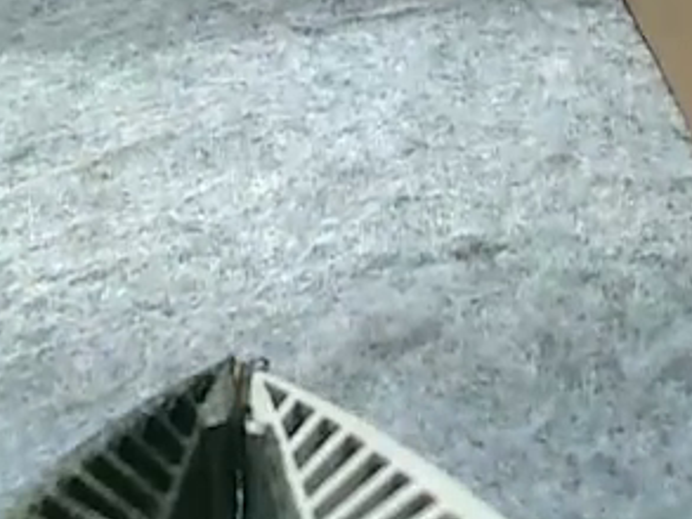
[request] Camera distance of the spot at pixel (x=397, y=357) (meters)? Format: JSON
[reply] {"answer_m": 0.185}
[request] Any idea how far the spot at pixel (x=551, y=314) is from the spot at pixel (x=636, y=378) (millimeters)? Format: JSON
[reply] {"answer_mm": 18}
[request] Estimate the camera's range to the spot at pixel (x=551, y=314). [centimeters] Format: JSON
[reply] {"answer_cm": 19.0}
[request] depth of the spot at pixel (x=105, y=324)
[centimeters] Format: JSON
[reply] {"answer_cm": 18.8}
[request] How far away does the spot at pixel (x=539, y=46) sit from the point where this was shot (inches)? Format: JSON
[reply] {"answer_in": 8.8}
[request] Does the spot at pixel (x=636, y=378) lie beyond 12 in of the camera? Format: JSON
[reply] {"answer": false}
